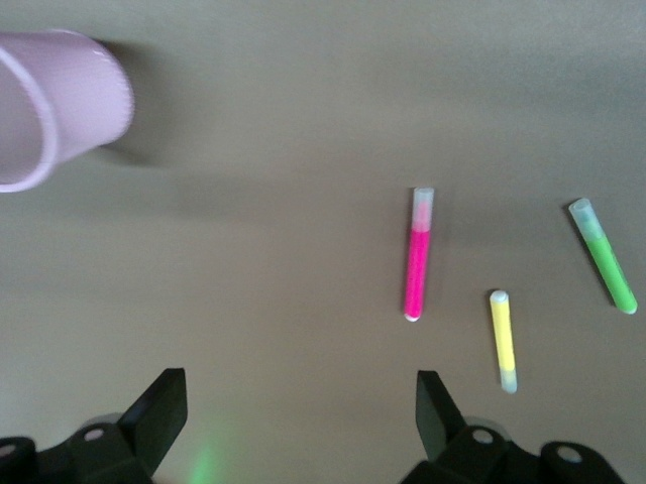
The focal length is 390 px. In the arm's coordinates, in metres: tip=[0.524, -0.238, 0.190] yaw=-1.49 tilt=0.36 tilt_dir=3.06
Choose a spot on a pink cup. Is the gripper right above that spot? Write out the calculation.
Pink cup: pixel (66, 91)
Spot straight below the gripper: (326, 222)
Error right in the picture ≈ -0.144 m
Error up in the picture ≈ 0.114 m
Picture right, in the arm's axes = (cos(yaw), sin(yaw)) = (cos(-1.49), sin(-1.49)) = (0.081, -0.997)
Picture up, in the arm's axes = (-sin(yaw), cos(yaw)) = (0.997, 0.081)
Move = error right × picture right + error up × picture up = -0.144 × (0.081, -0.997) + 0.114 × (0.997, 0.081) = (0.102, 0.153) m
New position = tip + move = (0.524, -0.238) + (0.102, 0.153) = (0.626, -0.085) m
Distance to move = √(0.102² + 0.153²) = 0.184 m
Lined up (within 0.02 m)? 0.184 ≥ 0.02, so no
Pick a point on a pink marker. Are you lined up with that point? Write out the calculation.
Pink marker: pixel (422, 196)
Spot straight below the gripper: (326, 222)
Error right in the picture ≈ 0.078 m
Error up in the picture ≈ 0.027 m
Picture right, in the arm's axes = (cos(yaw), sin(yaw)) = (cos(-1.49), sin(-1.49)) = (0.081, -0.997)
Picture up, in the arm's axes = (-sin(yaw), cos(yaw)) = (0.997, 0.081)
Move = error right × picture right + error up × picture up = 0.078 × (0.081, -0.997) + 0.027 × (0.997, 0.081) = (0.033, -0.076) m
New position = tip + move = (0.524, -0.238) + (0.033, -0.076) = (0.557, -0.314) m
Distance to move = √(0.033² + (-0.076)²) = 0.083 m
Lined up (within 0.02 m)? 0.083 ≥ 0.02, so no
